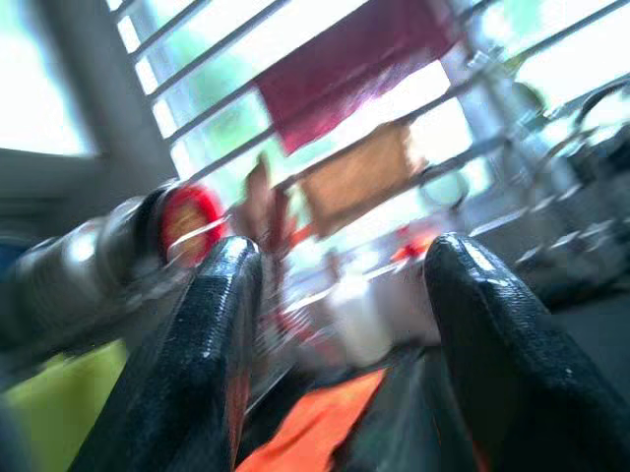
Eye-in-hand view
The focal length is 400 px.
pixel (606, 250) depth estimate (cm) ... 51.4
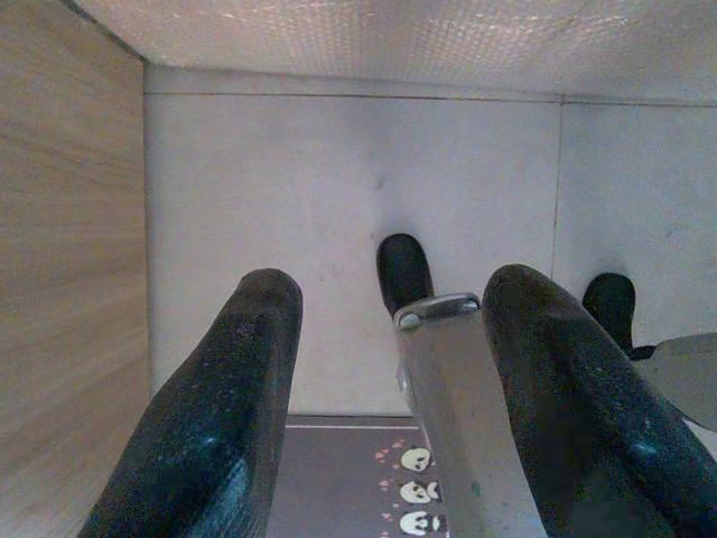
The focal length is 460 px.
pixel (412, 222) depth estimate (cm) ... 61.8
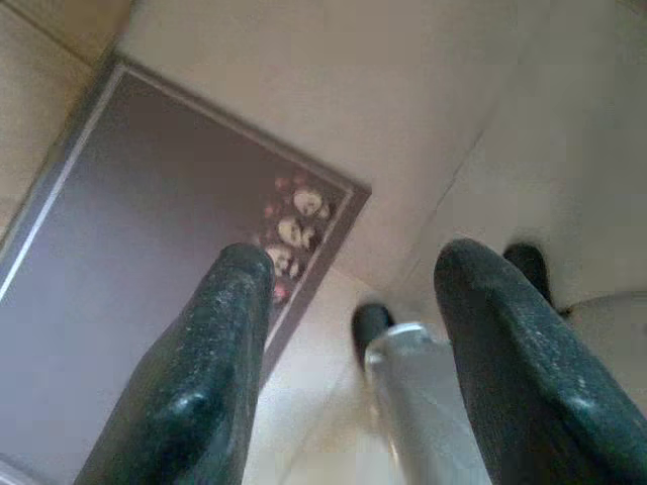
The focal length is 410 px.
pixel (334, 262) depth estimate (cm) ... 62.6
